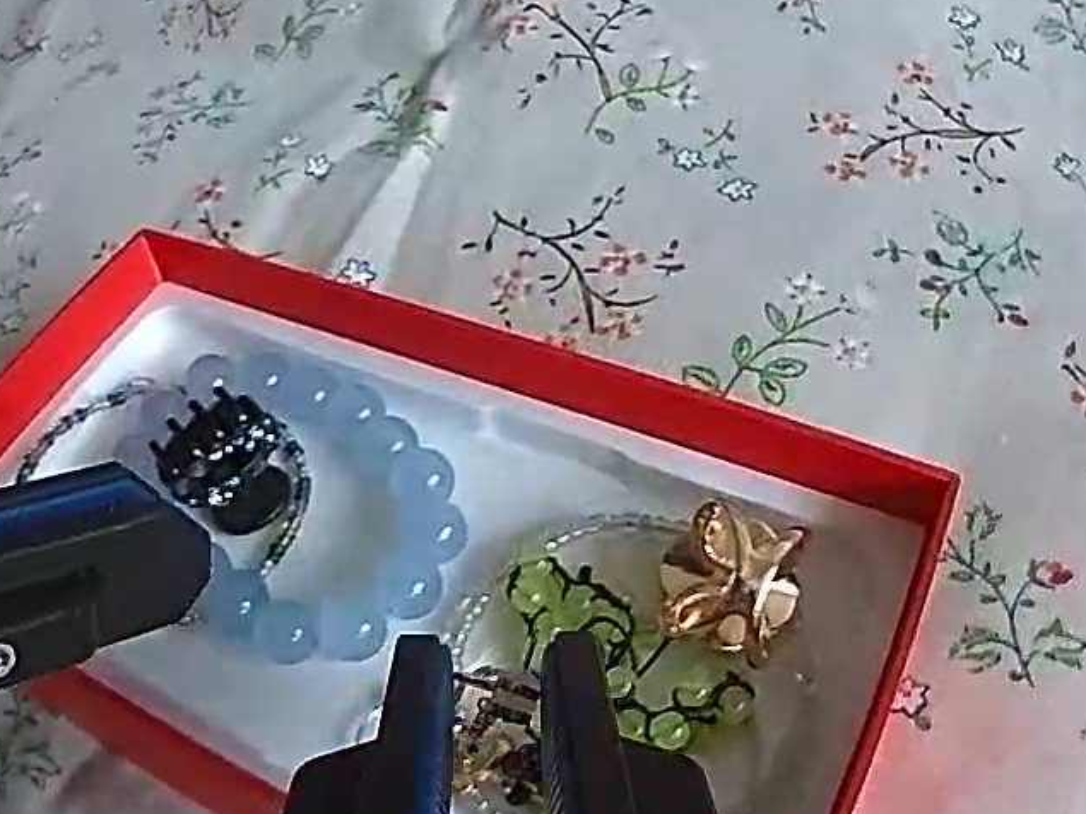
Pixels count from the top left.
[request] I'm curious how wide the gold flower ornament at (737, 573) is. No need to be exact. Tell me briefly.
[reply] Best guess: 1 inch.
